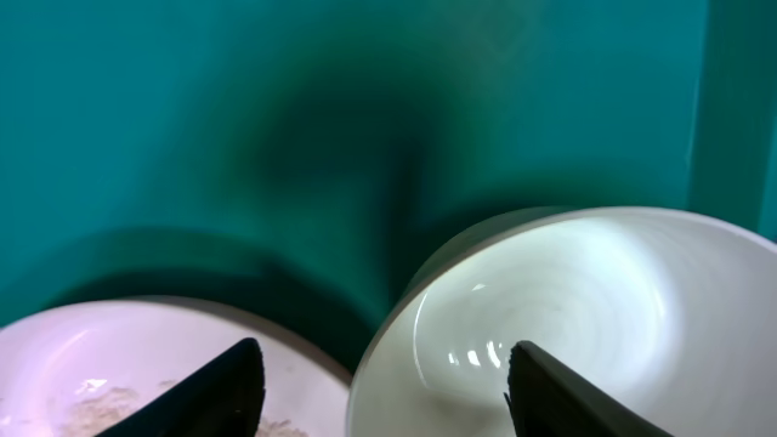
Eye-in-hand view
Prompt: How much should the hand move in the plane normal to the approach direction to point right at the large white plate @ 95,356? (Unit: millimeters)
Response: 107 millimeters to the left; 36 millimeters down

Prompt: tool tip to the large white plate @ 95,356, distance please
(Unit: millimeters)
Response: 119 millimeters

